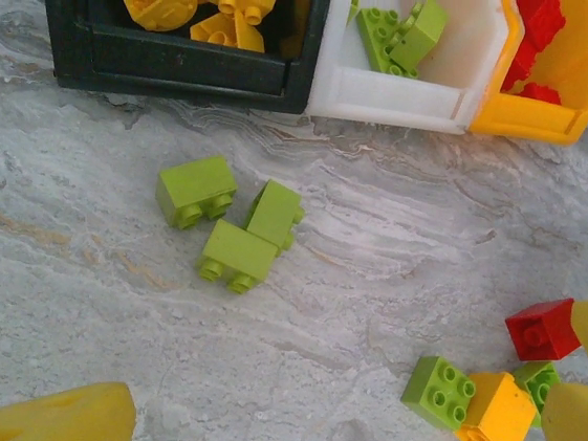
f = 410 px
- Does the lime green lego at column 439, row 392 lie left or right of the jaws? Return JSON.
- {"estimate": "right"}
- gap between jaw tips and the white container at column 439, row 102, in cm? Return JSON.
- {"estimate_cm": 22.9}
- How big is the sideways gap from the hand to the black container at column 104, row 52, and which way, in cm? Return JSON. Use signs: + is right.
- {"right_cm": -10.4}
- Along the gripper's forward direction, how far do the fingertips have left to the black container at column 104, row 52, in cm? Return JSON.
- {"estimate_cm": 13.2}
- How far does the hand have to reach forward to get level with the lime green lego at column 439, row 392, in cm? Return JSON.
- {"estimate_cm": 10.7}
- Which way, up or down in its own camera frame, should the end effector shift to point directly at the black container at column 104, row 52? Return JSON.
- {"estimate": "up"}
